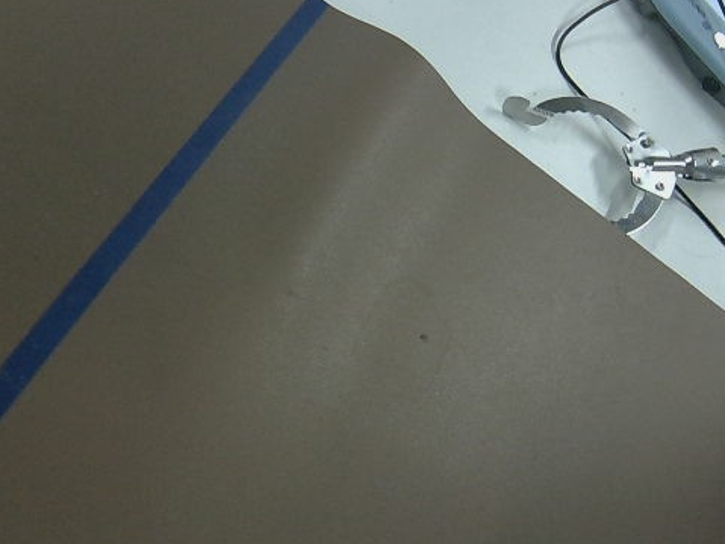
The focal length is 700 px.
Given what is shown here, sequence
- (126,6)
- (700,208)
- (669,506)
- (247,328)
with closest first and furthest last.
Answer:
(247,328), (126,6), (669,506), (700,208)

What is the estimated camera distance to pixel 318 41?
1.056 ft

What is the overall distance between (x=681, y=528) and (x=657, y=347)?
0.09 m

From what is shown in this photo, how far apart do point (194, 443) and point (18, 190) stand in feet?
0.35

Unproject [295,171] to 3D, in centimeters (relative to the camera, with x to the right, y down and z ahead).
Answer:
(-2.8, -4.2, 29.8)

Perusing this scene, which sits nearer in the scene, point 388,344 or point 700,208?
point 388,344

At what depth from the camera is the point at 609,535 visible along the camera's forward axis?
1.001 feet

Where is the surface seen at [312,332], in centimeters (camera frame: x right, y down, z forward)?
(-1.9, 2.4, 28.0)

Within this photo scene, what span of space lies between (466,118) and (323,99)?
2.93 inches

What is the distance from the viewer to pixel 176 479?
0.806 feet

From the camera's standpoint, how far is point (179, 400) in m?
0.25

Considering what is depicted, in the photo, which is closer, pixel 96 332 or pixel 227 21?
pixel 96 332

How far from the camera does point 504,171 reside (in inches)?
13.47

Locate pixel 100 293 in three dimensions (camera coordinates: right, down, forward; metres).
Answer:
(-0.091, 0.007, 0.254)

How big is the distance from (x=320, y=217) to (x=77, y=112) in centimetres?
10.0

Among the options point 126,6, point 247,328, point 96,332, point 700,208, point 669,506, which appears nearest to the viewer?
point 96,332

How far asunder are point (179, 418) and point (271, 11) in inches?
7.17

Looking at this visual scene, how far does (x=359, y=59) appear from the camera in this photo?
12.91 inches

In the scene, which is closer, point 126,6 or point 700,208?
point 126,6

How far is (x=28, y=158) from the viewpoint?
0.26m

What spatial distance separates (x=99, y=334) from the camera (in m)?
0.25

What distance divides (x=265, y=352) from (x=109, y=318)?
56 mm

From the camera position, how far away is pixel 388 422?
28.1 centimetres
